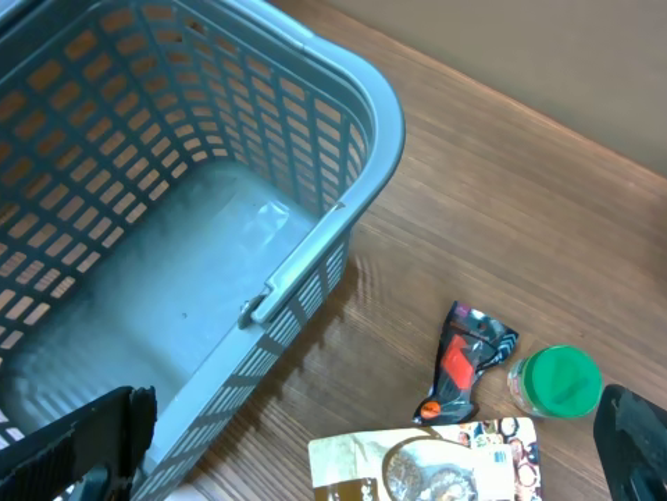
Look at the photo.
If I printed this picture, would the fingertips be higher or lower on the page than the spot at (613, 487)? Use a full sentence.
In the picture, the fingertips appear higher than the spot at (613, 487).
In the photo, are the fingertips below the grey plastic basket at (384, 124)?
Yes.
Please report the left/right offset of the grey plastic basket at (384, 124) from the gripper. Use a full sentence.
For the fingers to line up with the grey plastic basket at (384, 124), the hand should shift 0.8 cm to the right.
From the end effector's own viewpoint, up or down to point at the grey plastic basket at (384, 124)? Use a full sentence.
In the gripper's camera frame, the direction toward the grey plastic basket at (384, 124) is up.
